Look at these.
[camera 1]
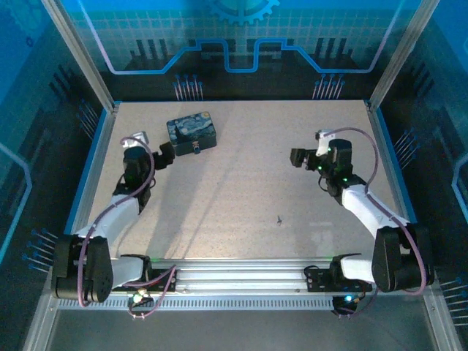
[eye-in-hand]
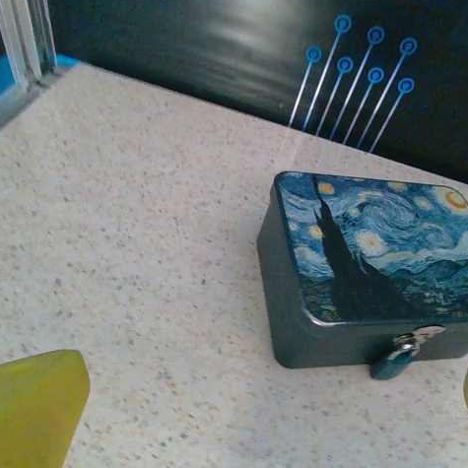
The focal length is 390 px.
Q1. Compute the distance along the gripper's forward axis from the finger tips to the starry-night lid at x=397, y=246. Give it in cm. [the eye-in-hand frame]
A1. ~17.2 centimeters

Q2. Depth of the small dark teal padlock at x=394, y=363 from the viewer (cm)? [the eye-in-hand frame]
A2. ~26.8 centimeters

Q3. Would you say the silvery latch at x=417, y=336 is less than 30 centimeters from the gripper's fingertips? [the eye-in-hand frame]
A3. Yes

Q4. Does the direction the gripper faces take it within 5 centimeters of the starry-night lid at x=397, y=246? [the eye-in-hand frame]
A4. No

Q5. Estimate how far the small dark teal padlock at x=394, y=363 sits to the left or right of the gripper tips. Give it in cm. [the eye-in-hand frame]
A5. 8.4 centimeters to the right

